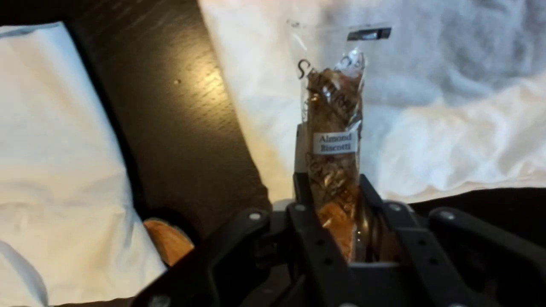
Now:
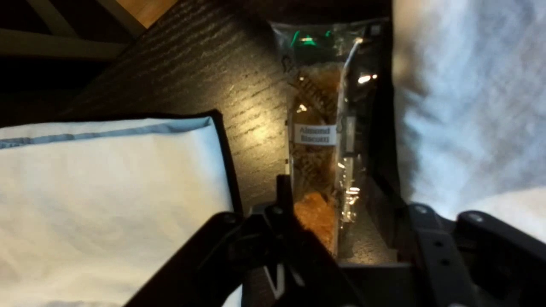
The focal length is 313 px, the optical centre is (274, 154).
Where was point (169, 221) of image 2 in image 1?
[43, 120]
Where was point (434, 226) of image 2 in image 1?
on the gripper
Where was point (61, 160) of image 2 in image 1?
out of view
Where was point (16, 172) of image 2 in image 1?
out of view
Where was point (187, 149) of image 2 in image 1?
[39, 48]
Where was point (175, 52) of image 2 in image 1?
out of view
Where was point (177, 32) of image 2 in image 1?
out of view
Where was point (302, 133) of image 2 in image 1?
moved
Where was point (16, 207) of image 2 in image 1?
out of view
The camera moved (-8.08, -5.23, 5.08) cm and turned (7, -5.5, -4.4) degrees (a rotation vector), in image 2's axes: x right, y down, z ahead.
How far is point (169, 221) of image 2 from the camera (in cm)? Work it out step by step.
Match in image 1: (43, 120)
Lens distortion: small
Corrected for the turn = (43, 120) rotated by (-7, 5.5, 4.4) degrees = (90, 144)
Shift in x = 90 − 169 = -79 px
Pixels from centre = 90 − 274 = -184 px
Depth = (focal length × move right − pixels from centre × move ahead) ÷ shift = (313 × (-8.08) − (-184) × 5.08) ÷ (-79) = (-2529.04 − (-934.72)) ÷ (-79) = -1594.32 ÷ (-79) = 20.2 cm
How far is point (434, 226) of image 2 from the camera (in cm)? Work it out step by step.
Match in image 1: it moves with the camera, so can't triangulate
Depth by eye ≈ 11.1 cm
